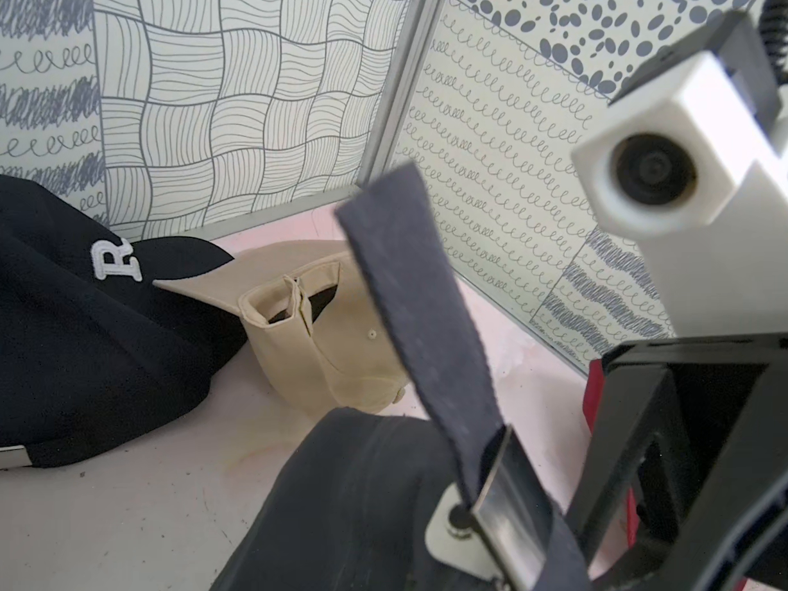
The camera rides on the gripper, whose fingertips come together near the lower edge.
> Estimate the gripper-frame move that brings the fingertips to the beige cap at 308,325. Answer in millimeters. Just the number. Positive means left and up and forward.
(+80, -28, +185)
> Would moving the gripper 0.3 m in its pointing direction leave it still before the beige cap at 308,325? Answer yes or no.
No
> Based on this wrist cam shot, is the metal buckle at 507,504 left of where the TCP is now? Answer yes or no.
No
